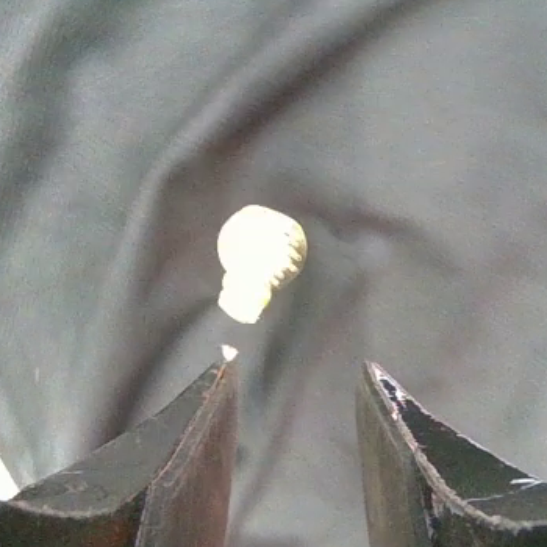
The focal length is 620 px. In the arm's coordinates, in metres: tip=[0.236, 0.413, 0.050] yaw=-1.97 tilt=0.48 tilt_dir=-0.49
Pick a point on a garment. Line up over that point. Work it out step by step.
Garment: at (539, 152)
Spot straight below the gripper: (291, 318)
Offset right in the picture ~ 0.066 m
Offset up in the picture ~ 0.049 m
Picture right, in the arm's axes = (cos(yaw), sin(yaw)) = (cos(-1.97), sin(-1.97)) = (-0.389, -0.921)
Picture up, in the arm's axes = (-sin(yaw), cos(yaw)) = (0.921, -0.389)
Move = offset right * picture right + offset up * picture up = 0.066 * (-0.389, -0.921) + 0.049 * (0.921, -0.389) = (0.019, -0.080) m
Goal = tip + move = (0.236, 0.413) + (0.019, -0.080) = (0.255, 0.333) m
Distance to move = sqrt(0.019**2 + (-0.080)**2) = 0.082 m
Already lined up (within 0.02 m)? 0.082 >= 0.02, so no
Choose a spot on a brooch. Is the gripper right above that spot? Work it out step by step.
Brooch: at (258, 258)
Spot straight below the gripper: (291, 318)
Offset right in the picture ~ -0.009 m
Offset up in the picture ~ 0.019 m
Picture right, in the arm's axes = (cos(yaw), sin(yaw)) = (cos(-1.97), sin(-1.97)) = (-0.389, -0.921)
Picture up, in the arm's axes = (-sin(yaw), cos(yaw)) = (0.921, -0.389)
Move = offset right * picture right + offset up * picture up = -0.009 * (-0.389, -0.921) + 0.019 * (0.921, -0.389) = (0.021, 0.001) m
Goal = tip + move = (0.236, 0.413) + (0.021, 0.001) = (0.257, 0.414) m
Distance to move = sqrt(0.021**2 + 0.001**2) = 0.021 m
Lined up (within 0.02 m)? 0.021 >= 0.02, so no
